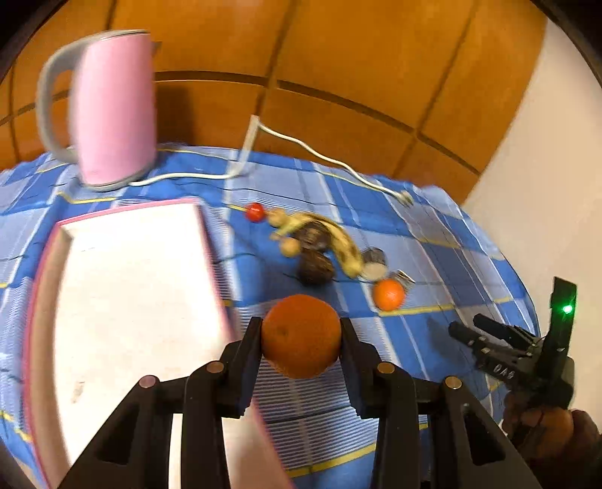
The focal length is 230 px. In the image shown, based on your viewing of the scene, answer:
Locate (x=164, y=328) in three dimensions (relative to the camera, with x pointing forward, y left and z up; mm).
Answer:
(165, 113, -55)

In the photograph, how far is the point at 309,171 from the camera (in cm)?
43.7

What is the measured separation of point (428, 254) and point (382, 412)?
394mm

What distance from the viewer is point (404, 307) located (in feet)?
0.901

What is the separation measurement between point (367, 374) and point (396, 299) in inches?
7.40

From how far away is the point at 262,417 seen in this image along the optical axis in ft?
0.470

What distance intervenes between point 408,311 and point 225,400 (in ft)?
0.875

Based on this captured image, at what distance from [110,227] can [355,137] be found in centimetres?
51.2

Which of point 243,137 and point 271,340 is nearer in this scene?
point 271,340

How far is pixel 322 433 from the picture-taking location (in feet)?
0.478

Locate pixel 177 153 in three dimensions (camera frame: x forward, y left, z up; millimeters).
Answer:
(347, 224, 200)

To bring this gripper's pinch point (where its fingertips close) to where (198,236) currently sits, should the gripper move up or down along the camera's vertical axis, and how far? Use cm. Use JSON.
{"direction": "up", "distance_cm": 6.0}

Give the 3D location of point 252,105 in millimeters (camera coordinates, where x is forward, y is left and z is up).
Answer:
(383, 96, 318)

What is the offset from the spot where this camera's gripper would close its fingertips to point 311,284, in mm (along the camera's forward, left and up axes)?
(114, -13, 11)

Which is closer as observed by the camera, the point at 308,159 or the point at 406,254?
the point at 406,254

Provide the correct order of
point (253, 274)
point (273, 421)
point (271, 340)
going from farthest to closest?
1. point (253, 274)
2. point (273, 421)
3. point (271, 340)

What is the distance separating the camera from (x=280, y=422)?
0.475 ft

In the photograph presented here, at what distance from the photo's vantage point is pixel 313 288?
25.0 centimetres

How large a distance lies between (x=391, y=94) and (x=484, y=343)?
516 millimetres

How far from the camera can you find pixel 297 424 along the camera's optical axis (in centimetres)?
14.7

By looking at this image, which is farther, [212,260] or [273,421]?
[212,260]

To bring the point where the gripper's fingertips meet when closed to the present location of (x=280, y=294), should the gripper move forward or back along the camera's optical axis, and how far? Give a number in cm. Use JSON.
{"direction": "forward", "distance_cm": 9.2}

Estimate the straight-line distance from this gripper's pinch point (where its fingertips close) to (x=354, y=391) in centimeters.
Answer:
6.1

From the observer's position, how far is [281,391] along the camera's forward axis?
16.4 cm

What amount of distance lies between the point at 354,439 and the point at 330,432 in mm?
24

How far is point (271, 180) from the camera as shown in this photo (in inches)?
14.85

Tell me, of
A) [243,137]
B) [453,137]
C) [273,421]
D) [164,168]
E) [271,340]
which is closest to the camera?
[271,340]
